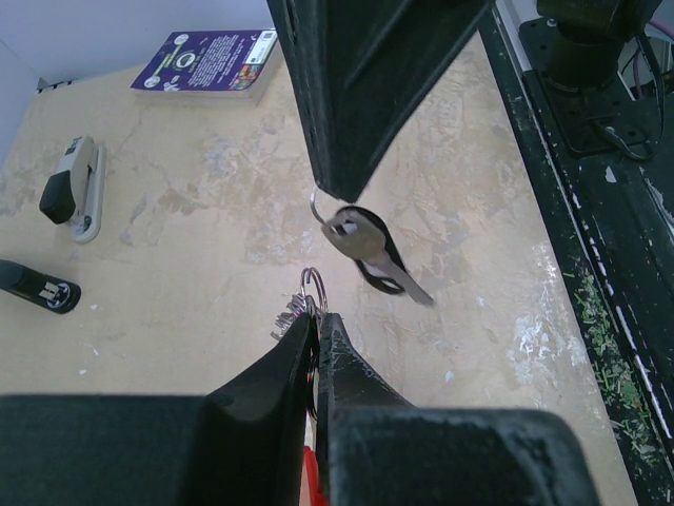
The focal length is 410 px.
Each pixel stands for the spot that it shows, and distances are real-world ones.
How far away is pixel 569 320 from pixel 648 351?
0.056 m

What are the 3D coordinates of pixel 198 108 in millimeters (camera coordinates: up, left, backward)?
(204, 198, -561)

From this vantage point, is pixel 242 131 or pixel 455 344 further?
pixel 242 131

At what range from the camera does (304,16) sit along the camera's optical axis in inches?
4.37

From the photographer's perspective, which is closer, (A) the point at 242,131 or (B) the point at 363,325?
(B) the point at 363,325

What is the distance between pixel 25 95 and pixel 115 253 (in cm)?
42.9

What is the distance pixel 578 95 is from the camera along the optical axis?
413mm

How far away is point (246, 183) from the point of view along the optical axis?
478mm

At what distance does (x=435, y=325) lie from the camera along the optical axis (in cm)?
35.5

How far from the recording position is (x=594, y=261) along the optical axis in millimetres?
349

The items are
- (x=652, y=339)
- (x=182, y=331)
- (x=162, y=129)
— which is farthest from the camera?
(x=162, y=129)

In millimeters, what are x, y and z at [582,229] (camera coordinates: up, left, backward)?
(24, -214, -362)

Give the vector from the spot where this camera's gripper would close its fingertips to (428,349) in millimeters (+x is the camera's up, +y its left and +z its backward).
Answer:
(-54, -81, -199)

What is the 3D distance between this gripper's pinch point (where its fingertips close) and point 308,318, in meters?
0.015

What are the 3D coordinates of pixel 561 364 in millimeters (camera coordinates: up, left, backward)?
(-84, -172, -319)

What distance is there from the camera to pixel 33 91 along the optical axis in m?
0.698

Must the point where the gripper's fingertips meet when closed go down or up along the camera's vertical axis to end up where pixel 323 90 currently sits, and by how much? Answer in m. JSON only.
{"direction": "up", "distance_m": 0.073}

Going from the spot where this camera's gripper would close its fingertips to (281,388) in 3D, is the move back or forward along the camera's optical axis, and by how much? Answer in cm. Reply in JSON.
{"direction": "back", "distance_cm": 6.8}

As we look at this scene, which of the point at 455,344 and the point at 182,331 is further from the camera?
the point at 182,331

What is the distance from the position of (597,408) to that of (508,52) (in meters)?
0.396

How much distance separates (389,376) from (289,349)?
258 mm

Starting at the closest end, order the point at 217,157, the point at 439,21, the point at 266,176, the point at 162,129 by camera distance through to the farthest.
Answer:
1. the point at 439,21
2. the point at 266,176
3. the point at 217,157
4. the point at 162,129

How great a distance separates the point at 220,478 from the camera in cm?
3.8

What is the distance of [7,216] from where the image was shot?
555 millimetres

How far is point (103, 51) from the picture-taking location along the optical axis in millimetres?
680

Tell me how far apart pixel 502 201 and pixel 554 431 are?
1.289 feet

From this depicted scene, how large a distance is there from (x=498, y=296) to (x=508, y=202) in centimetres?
9.7
